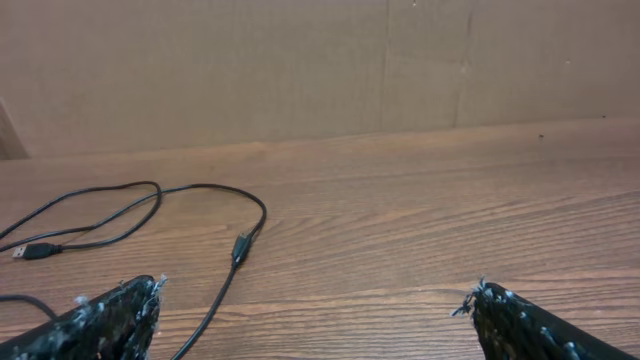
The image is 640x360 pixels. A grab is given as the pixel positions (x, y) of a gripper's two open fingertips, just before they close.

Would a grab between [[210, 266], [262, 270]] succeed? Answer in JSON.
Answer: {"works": false, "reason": "slips"}

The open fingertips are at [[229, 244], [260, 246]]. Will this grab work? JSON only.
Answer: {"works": true}

